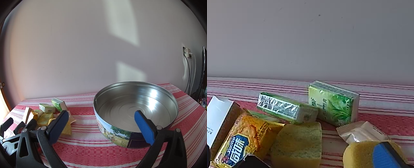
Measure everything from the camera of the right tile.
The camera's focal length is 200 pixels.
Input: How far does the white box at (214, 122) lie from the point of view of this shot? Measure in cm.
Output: 19.8 centimeters
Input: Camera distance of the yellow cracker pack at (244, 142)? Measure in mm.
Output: 183 millimeters
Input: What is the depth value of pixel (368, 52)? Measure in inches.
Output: 14.9 inches
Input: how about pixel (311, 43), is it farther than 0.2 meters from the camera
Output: yes
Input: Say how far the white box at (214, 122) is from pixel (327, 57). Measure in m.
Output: 0.261 meters
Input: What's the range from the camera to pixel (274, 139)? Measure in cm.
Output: 19.5 centimeters
